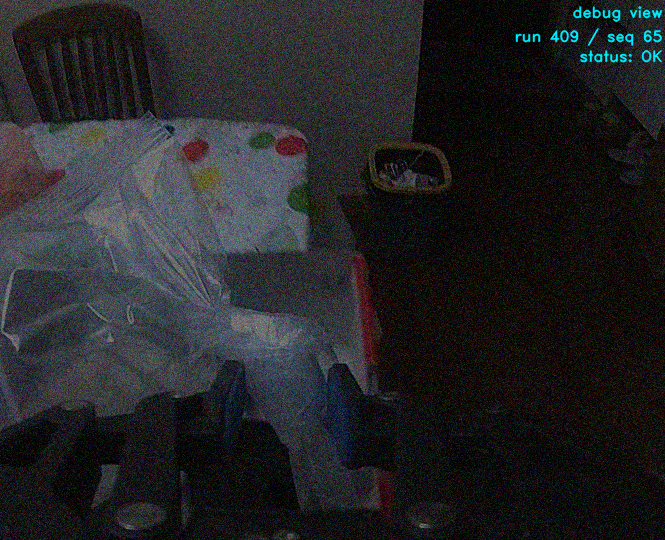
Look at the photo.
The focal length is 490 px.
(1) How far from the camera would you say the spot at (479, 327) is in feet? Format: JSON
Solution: {"result_ft": 4.4}
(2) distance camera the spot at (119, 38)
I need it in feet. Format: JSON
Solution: {"result_ft": 3.7}
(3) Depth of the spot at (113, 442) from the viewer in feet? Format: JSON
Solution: {"result_ft": 0.3}
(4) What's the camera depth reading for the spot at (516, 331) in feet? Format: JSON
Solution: {"result_ft": 4.3}
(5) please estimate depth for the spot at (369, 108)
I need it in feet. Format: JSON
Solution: {"result_ft": 4.5}
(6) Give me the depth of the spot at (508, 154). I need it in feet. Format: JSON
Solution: {"result_ft": 6.3}
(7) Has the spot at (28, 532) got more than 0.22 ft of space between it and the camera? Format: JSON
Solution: {"result": false}
